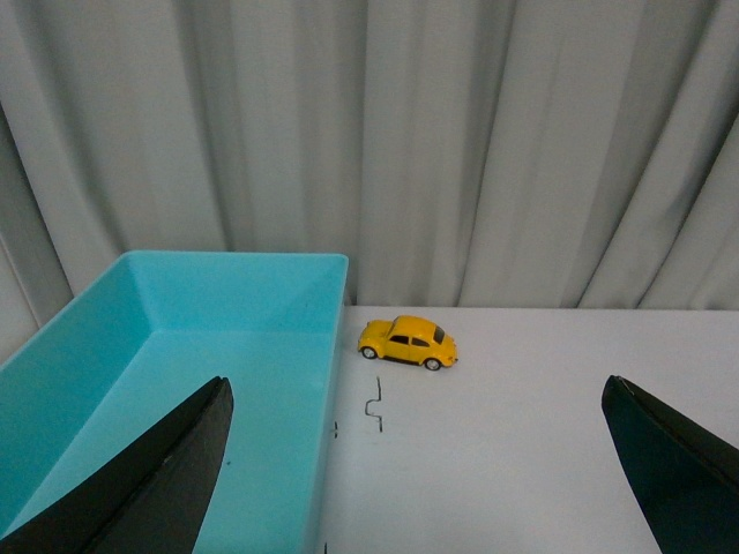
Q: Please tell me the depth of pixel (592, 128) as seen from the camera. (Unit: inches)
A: 17.6 inches
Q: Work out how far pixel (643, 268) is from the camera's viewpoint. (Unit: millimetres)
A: 555 millimetres
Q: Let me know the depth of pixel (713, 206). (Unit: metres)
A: 0.496 metres
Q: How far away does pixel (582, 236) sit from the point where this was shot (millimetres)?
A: 525 millimetres
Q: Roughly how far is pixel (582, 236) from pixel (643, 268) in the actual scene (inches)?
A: 4.0 inches
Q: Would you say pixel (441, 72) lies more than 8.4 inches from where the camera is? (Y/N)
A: Y
